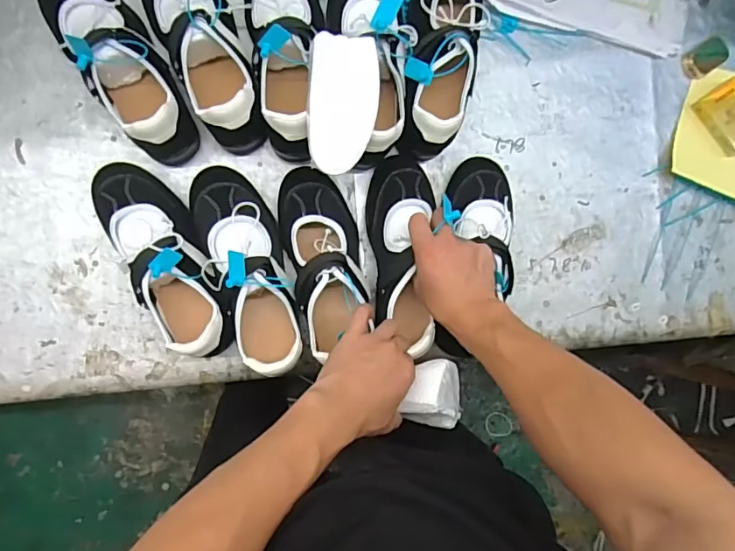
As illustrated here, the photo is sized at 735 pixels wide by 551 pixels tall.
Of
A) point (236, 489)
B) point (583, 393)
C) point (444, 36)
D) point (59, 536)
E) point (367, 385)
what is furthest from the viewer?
point (59, 536)

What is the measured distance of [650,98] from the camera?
0.72 meters

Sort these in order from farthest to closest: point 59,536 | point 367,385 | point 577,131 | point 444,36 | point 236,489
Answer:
point 59,536
point 577,131
point 444,36
point 367,385
point 236,489

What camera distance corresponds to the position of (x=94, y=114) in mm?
586

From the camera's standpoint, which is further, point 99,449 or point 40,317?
point 99,449

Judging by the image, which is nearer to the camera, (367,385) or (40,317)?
(367,385)

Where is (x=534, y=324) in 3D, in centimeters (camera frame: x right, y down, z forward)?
(22.4, 6.7, 69.8)

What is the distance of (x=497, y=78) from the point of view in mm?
673

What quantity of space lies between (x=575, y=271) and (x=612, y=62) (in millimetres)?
286

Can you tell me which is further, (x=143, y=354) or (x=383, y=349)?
(x=143, y=354)

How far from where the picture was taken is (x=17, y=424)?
1269 mm

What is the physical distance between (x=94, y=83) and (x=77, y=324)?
0.921 feet

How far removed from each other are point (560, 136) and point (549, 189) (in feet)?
0.23

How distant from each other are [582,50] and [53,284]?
0.74 meters

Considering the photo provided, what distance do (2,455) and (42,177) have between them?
107.0 cm

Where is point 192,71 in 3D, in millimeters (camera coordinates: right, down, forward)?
(-201, -234, 568)

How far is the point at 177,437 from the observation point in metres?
1.32

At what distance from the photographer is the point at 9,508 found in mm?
1244

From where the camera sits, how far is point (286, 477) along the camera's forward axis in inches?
14.95

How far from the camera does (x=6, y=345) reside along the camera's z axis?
1.891 ft

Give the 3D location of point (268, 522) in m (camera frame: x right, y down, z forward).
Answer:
(-0.072, 0.177, 0.358)

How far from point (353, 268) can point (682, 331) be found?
491 millimetres

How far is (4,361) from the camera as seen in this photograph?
1.887ft
